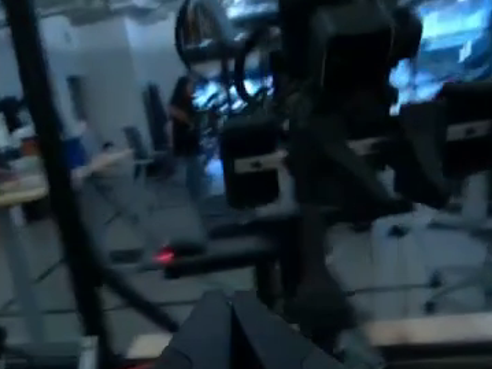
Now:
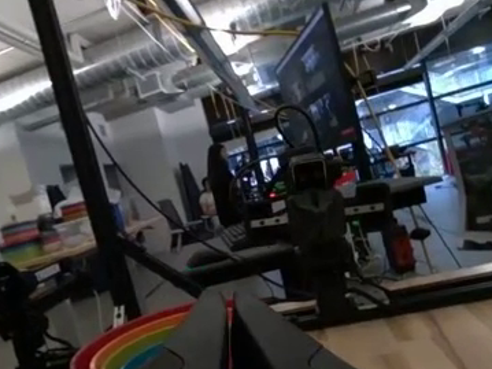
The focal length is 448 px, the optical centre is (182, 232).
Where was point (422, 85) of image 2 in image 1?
hidden
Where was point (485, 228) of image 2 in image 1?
[453, 209]
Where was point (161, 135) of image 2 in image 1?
[130, 49]
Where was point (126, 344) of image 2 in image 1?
out of view
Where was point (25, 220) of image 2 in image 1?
out of view
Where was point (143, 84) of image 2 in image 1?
out of view
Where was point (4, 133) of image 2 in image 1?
out of view
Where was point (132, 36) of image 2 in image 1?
out of view
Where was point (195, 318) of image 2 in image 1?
on the gripper
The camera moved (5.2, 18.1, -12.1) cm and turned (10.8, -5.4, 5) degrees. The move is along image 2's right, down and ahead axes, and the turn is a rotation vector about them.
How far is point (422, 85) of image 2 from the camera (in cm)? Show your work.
Match in image 1: hidden, so can't triangulate
Estimated depth ≈ 475.6 cm
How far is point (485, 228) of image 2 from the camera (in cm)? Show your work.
Match in image 1: (453, 209)
Lens distortion: small
Without the rotation = (453, 209) rotated by (-10.8, 5.4, -5) degrees = (516, 268)
Disparity in y = 268 − 228 = 40 px
Pixels from centre = 268 − 232 = 36 px
Depth = (focal length × move down − pixels from centre × move ahead) / disparity = (448 × 18.1 − 36 × (-12.1)) / 40 = (8108.8 − (-435.6)) / 40 = 8544.4 / 40 = 213.6 cm
